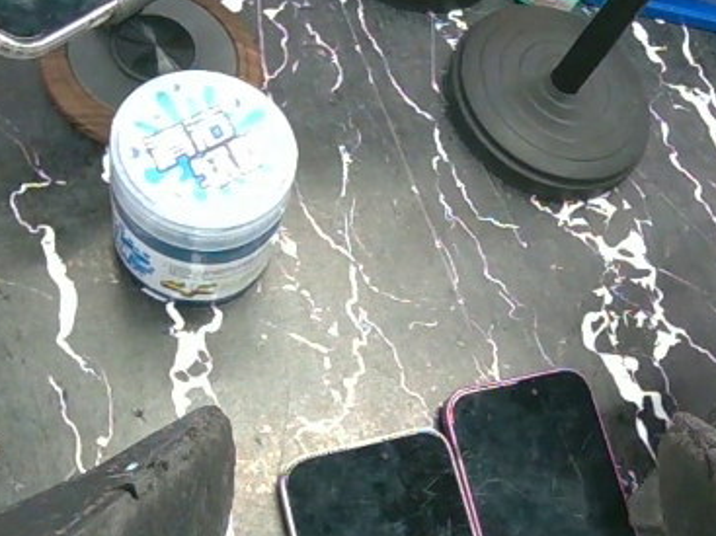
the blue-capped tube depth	No blue-capped tube in this image
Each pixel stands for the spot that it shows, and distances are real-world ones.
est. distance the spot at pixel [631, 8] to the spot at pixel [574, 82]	5.4 centimeters
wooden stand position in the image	[149, 51]
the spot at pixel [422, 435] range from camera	34.2 centimeters
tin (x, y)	[203, 184]
